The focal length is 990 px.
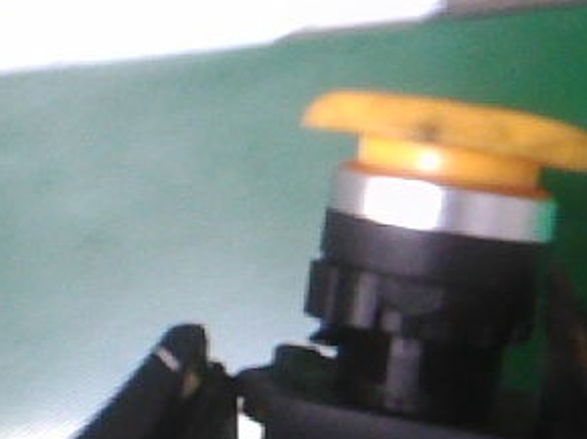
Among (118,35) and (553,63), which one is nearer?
(553,63)

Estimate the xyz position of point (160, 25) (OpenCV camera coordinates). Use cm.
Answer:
(-3.7, -5.4, 27.7)

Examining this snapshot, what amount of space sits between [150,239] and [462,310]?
0.117 m

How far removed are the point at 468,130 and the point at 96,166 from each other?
125 mm

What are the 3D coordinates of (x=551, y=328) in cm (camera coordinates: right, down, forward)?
(2.8, 1.2, 10.7)

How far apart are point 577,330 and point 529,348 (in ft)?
0.250

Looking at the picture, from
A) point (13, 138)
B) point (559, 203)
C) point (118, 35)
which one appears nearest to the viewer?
point (559, 203)

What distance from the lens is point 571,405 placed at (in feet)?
0.323

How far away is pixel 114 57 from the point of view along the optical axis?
0.215 m

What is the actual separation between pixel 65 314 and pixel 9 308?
12 millimetres

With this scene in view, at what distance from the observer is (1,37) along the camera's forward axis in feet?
0.935

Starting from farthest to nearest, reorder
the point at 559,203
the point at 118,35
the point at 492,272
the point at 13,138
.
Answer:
the point at 118,35
the point at 13,138
the point at 559,203
the point at 492,272

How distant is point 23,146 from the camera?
216 mm

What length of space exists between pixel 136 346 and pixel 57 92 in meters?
0.057

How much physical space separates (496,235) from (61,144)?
0.439 feet

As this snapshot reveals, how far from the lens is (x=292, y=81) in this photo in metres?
0.207

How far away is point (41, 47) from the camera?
283 mm

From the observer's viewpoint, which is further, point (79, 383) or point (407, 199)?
point (79, 383)

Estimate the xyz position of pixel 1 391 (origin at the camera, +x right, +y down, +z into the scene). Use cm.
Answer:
(-5.8, 3.4, 21.1)

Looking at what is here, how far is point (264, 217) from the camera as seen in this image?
20.5cm

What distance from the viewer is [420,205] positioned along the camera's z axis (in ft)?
0.336

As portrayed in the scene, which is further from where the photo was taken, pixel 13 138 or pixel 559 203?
pixel 13 138

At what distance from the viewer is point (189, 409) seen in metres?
0.096
